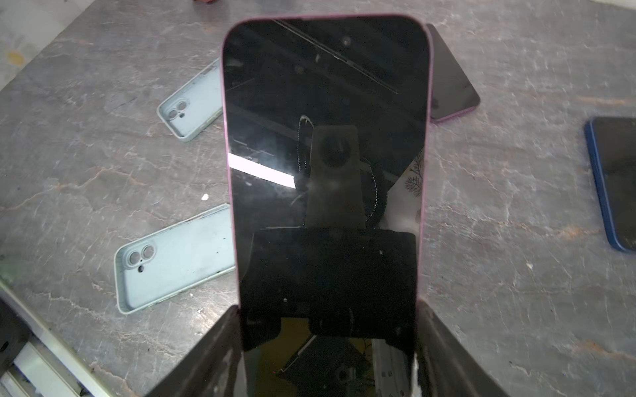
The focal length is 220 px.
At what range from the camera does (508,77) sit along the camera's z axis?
0.992 feet

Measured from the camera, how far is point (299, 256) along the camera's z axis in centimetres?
8.5

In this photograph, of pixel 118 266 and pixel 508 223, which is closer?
pixel 508 223

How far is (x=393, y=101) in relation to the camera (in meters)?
0.076

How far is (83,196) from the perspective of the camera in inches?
12.18

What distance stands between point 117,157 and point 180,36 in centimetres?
22.4

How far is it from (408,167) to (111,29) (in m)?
0.609

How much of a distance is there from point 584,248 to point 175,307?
442 mm

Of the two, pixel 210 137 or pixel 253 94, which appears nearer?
pixel 253 94

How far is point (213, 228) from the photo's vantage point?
0.275m

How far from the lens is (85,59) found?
0.397m

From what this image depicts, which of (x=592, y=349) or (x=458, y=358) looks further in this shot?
(x=592, y=349)

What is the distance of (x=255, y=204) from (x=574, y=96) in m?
0.412

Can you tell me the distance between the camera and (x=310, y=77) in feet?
0.250

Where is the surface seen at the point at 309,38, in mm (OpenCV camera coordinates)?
(-6, -47, 74)

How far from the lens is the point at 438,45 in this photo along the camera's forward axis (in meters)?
0.321

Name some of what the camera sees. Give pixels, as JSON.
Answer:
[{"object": "phone", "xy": [327, 138]}]

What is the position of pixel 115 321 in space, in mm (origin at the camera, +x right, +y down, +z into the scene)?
(-240, 139, 254)
